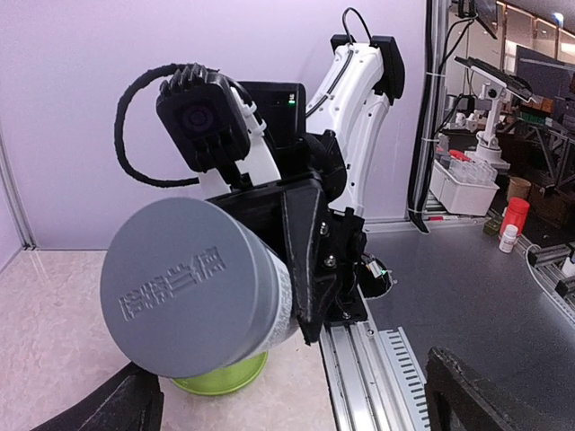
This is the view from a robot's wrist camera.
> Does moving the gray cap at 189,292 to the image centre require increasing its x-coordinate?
yes
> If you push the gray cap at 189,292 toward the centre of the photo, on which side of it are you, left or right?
left
